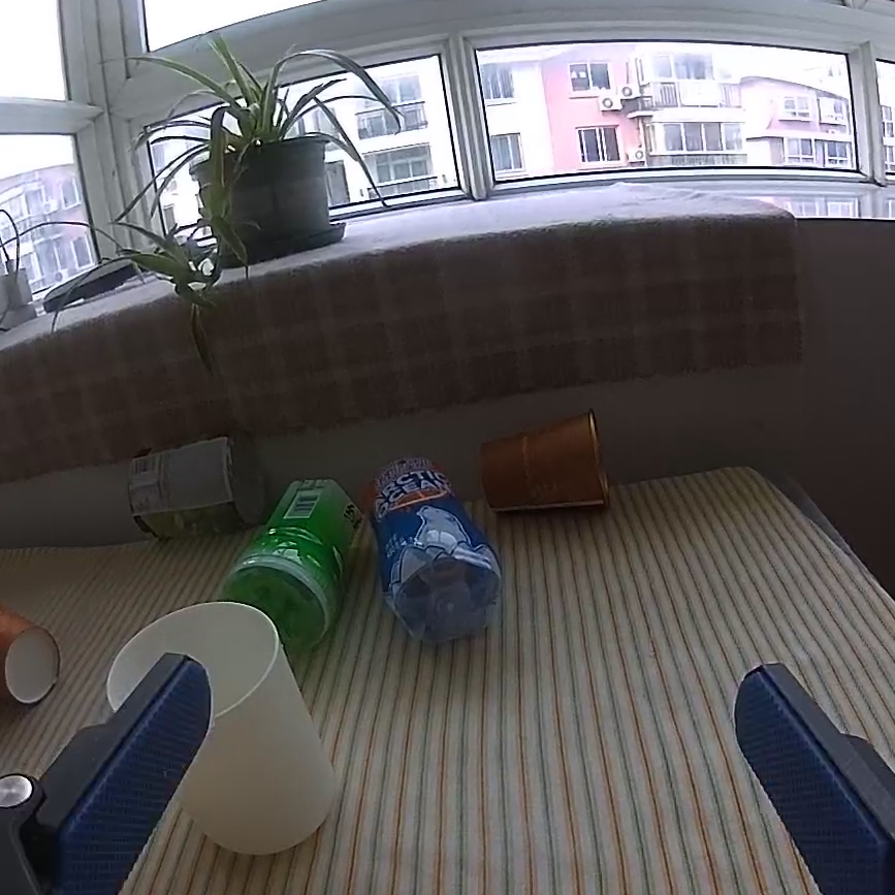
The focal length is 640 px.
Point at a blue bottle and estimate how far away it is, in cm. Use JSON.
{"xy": [442, 578], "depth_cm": 33.7}
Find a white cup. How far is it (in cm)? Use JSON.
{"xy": [258, 788], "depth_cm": 21.8}
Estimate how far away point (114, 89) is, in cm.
100.6
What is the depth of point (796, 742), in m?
0.081
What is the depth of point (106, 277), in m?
0.718
